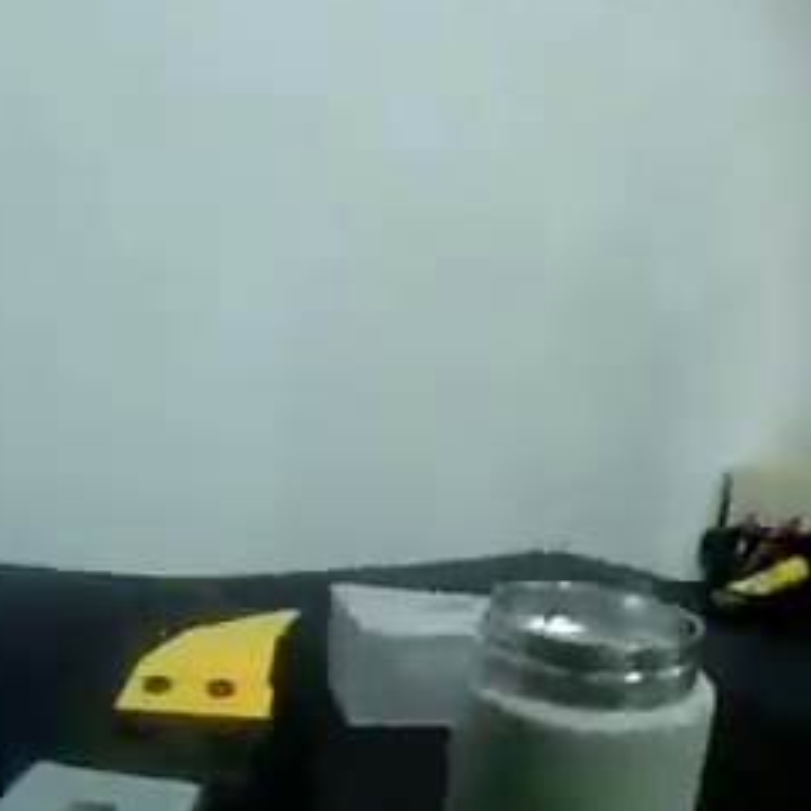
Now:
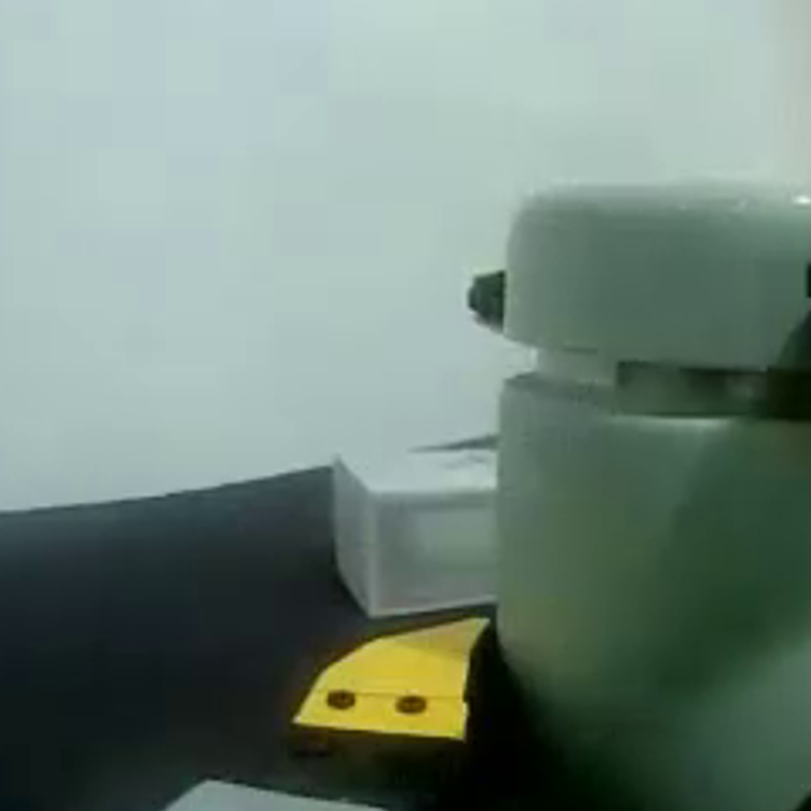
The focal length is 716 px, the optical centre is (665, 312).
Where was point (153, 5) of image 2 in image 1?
[206, 130]
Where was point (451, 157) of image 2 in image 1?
[465, 297]
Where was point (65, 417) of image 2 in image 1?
[89, 492]
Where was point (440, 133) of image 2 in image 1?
[458, 274]
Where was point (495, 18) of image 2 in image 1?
[521, 167]
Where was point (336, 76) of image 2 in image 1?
[367, 214]
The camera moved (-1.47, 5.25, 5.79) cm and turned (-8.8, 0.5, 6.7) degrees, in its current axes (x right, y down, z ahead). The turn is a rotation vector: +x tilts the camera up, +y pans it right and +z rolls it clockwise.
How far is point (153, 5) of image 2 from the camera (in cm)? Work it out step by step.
Match in image 1: (206, 130)
Lens distortion: too large to triangulate
Depth by eye ~ 38.6 cm
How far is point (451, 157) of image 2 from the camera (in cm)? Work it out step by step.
Match in image 1: (465, 297)
Lens distortion: too large to triangulate
Depth by eye ~ 70.4 cm
